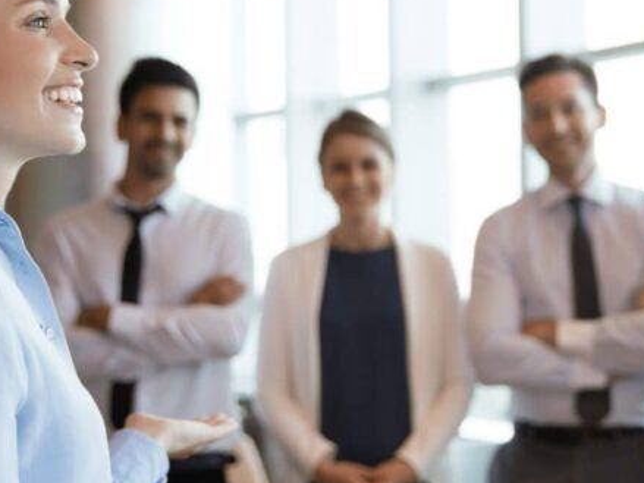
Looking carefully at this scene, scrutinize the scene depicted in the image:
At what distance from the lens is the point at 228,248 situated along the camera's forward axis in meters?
3.84

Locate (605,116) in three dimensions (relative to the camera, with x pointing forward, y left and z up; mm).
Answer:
(3778, -792, 349)

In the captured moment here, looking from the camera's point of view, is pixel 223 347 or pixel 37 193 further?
pixel 37 193

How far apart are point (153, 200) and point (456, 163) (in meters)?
4.56

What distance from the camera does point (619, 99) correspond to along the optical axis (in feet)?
22.4

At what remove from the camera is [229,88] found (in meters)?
8.38

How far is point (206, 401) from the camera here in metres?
3.78

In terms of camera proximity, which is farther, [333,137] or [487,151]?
[487,151]

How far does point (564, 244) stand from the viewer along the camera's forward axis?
12.3ft

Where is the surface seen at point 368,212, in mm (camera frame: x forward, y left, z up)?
(3782, -130, 81)

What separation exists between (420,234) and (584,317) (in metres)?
4.79

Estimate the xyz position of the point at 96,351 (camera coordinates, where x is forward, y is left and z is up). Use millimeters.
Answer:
(3670, 587, -286)

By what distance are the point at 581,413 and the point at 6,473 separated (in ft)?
8.21

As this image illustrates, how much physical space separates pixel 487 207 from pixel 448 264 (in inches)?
166

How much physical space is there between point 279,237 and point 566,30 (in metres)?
3.39

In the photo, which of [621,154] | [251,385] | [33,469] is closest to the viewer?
[33,469]

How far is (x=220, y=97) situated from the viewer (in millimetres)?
8319

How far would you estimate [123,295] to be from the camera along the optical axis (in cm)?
380

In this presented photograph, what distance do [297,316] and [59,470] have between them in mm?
2409

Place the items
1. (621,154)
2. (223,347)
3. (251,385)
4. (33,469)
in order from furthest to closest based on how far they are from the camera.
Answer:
(251,385), (621,154), (223,347), (33,469)

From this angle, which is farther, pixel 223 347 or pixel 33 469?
pixel 223 347

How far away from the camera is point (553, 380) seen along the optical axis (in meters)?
3.50

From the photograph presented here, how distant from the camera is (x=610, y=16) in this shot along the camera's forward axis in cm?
690
